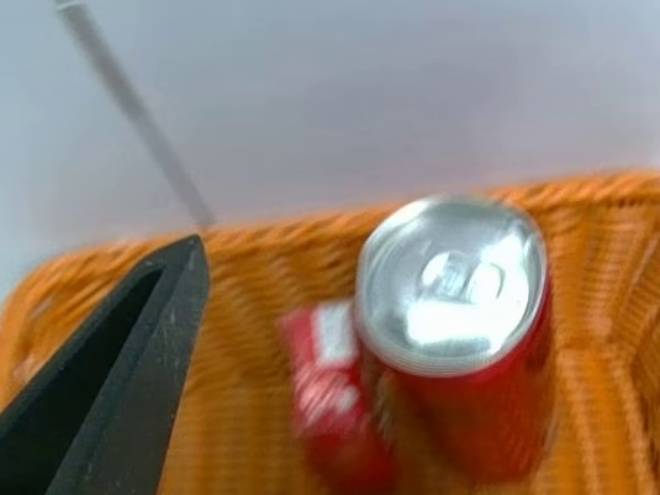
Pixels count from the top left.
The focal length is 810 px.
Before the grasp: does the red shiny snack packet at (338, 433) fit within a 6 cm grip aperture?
Yep
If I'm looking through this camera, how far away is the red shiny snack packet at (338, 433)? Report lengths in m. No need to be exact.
0.30 m
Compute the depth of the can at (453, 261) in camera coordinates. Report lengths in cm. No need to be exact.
25 cm
